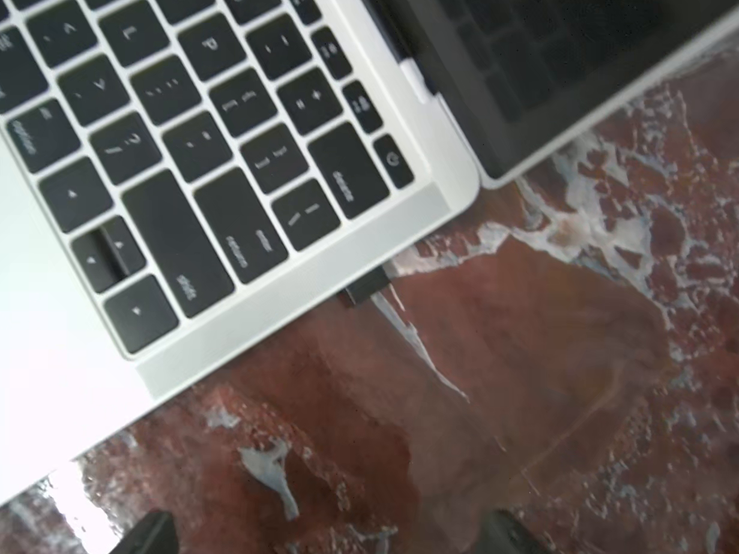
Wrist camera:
estimated width of the return key = 1.6cm
the return key size along longest axis = 3.0cm
